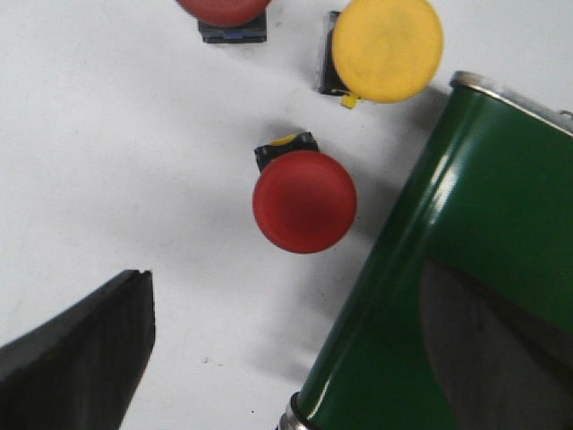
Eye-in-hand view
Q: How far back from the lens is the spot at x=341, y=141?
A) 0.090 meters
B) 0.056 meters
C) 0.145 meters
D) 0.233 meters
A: D
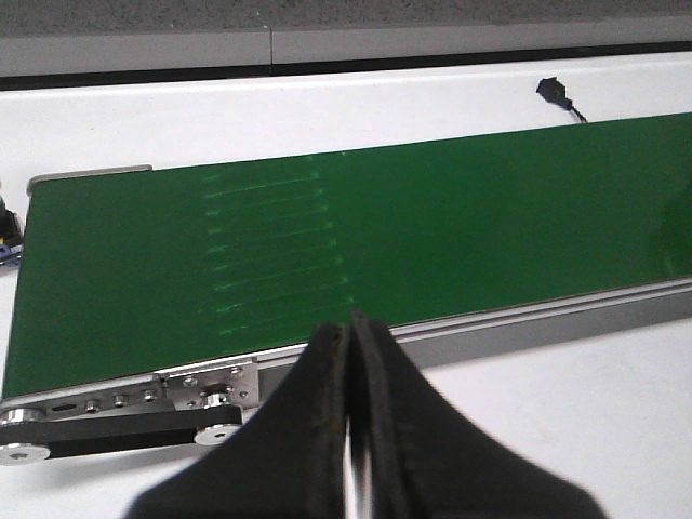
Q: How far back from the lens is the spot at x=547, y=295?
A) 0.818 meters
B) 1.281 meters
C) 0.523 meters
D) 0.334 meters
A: D
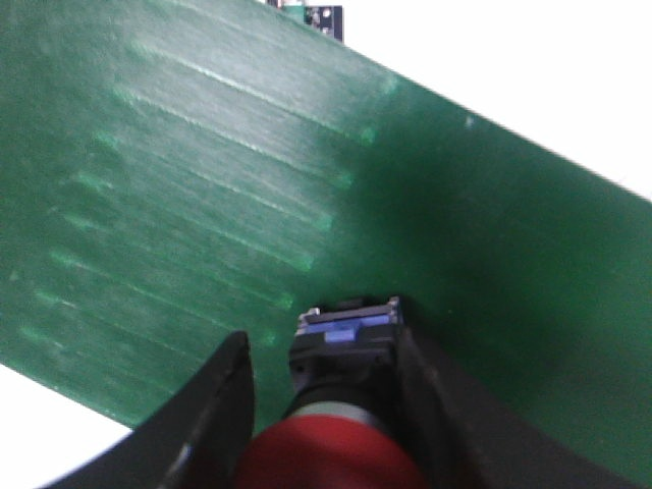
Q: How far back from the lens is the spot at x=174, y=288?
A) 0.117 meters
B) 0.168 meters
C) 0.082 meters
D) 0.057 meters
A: B
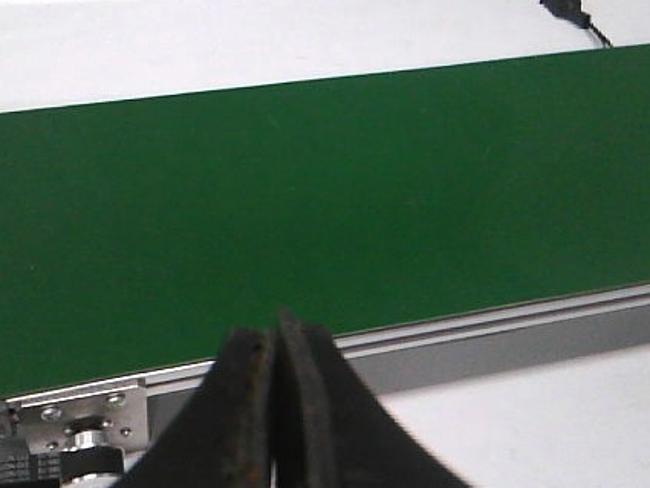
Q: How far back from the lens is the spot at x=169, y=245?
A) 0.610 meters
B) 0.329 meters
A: B
